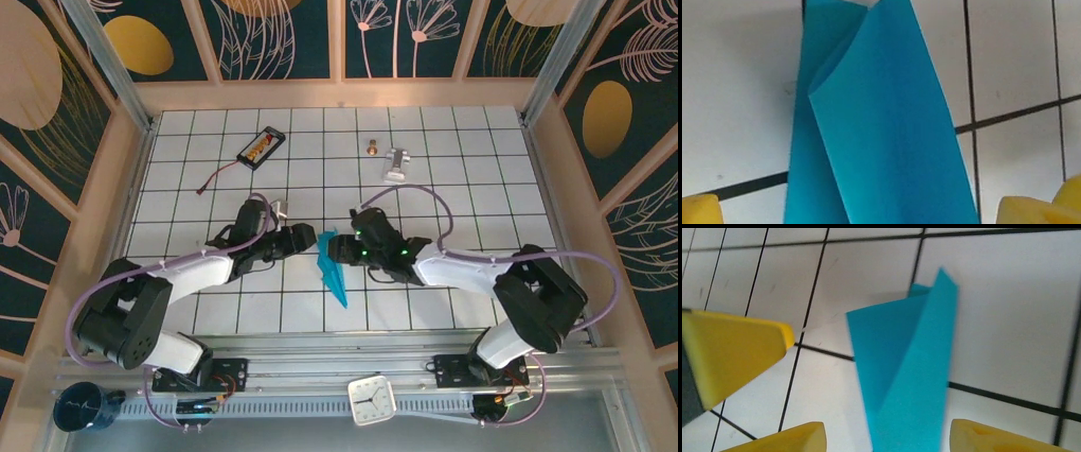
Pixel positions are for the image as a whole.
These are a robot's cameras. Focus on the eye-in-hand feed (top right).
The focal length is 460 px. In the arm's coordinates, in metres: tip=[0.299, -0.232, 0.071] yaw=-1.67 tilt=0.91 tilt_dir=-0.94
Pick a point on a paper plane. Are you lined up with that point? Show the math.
Paper plane: at (884, 200)
Going straight down, the gripper lands at: (712, 177)
Error right in the picture ≈ 0.051 m
Error up in the picture ≈ -0.010 m
Picture right, in the arm's axes = (cos(yaw), sin(yaw)) = (cos(-1.67), sin(-1.67)) = (-0.099, -0.995)
Picture up, in the arm's axes = (-sin(yaw), cos(yaw)) = (0.995, -0.099)
Move = error right * picture right + error up * picture up = 0.051 * (-0.099, -0.995) + (-0.010) * (0.995, -0.099) = (-0.015, -0.050) m
Goal = tip + move = (0.299, -0.232) + (-0.015, -0.050) = (0.284, -0.282) m
Length of the move = sqrt((-0.015)^2 + (-0.050)^2) = 0.052 m
Lined up (within 0.02 m)? 0.052 >= 0.02, so no
